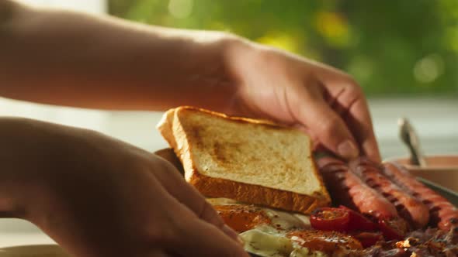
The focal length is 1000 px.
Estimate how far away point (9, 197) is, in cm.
50.3
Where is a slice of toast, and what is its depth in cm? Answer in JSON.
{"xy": [244, 159], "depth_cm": 74.0}
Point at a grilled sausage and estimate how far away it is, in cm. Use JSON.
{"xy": [391, 192], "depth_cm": 69.6}
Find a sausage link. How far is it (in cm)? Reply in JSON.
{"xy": [353, 190], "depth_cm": 69.7}
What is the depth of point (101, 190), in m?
0.50
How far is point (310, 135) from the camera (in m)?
0.81
